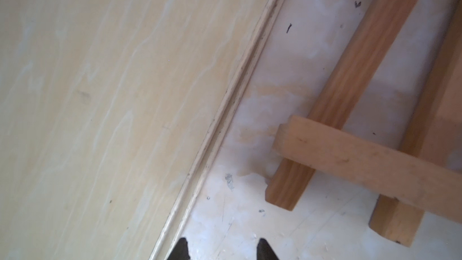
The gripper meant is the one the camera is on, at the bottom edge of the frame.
measured fingertip distance to the pale wooden board at (428, 186)	4.1 in
